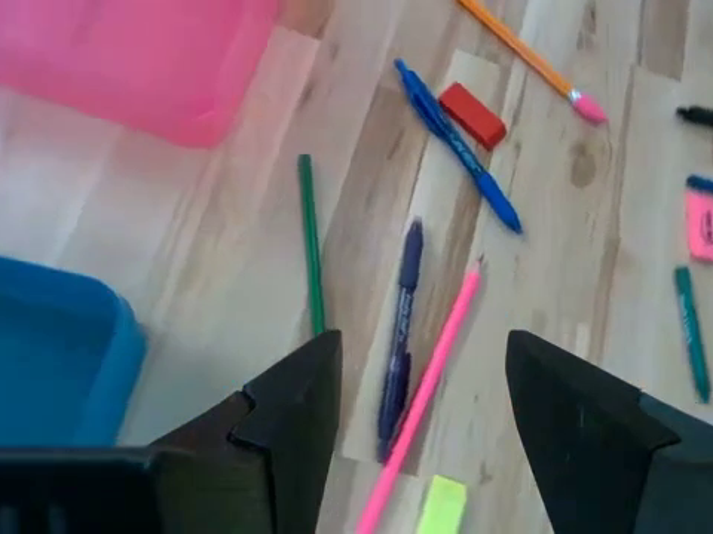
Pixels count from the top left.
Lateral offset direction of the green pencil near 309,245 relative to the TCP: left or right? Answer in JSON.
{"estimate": "left"}
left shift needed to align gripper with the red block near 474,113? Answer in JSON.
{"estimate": false}
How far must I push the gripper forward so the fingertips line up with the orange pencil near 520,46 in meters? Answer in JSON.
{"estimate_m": 0.286}
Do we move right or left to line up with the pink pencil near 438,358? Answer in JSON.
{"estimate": "right"}
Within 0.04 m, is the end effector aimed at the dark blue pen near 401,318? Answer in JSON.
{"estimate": false}
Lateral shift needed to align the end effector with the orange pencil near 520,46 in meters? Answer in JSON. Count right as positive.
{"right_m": 0.084}
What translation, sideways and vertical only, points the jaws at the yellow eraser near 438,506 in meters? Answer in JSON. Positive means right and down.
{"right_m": 0.017, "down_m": 0.156}
